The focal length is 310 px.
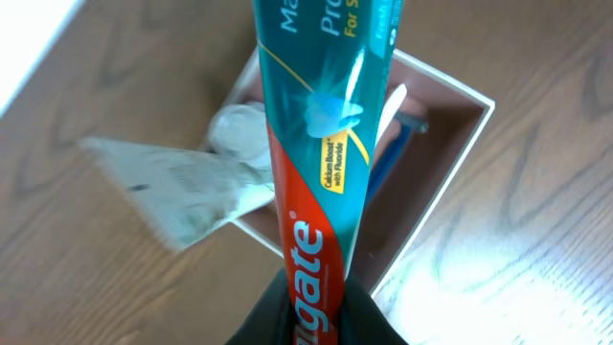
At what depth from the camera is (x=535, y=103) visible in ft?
1.011

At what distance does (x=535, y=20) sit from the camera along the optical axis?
12.17 inches

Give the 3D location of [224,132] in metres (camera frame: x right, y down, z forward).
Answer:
(-0.050, -0.024, 0.188)

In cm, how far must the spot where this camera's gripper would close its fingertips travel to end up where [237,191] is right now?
13.2

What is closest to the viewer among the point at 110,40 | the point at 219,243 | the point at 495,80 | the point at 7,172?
the point at 495,80

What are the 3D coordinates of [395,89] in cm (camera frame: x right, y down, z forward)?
(8.7, -8.4, 31.3)

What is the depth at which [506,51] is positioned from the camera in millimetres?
314

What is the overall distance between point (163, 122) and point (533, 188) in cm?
41.8

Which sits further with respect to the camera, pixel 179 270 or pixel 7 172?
pixel 7 172

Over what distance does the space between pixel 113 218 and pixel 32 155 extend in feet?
0.495

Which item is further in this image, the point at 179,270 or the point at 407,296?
the point at 179,270

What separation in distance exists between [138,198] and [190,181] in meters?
0.040

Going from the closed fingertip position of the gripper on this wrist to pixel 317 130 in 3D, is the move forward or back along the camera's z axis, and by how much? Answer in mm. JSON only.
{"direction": "back", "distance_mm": 40}

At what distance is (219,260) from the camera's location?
0.365 m

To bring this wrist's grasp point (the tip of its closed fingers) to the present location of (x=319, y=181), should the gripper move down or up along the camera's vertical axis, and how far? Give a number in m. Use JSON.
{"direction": "up", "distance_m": 0.032}

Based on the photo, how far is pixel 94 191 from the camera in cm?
39.8

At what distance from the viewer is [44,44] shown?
40.8 centimetres

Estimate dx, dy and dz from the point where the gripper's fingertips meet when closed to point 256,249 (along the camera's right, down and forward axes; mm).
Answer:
(-59, 54, 262)

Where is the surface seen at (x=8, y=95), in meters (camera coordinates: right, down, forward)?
(-0.405, -0.105, 0.416)

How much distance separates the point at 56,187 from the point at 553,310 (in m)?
0.596

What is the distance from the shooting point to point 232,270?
362 millimetres

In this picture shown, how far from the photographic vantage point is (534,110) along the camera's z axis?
0.308 metres

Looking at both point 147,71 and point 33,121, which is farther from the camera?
point 33,121

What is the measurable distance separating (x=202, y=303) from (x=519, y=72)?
42.9 cm

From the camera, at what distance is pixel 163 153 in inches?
7.33

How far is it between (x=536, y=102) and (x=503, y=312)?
0.703ft

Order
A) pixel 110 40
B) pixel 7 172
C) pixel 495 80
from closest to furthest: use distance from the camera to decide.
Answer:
pixel 495 80 < pixel 110 40 < pixel 7 172
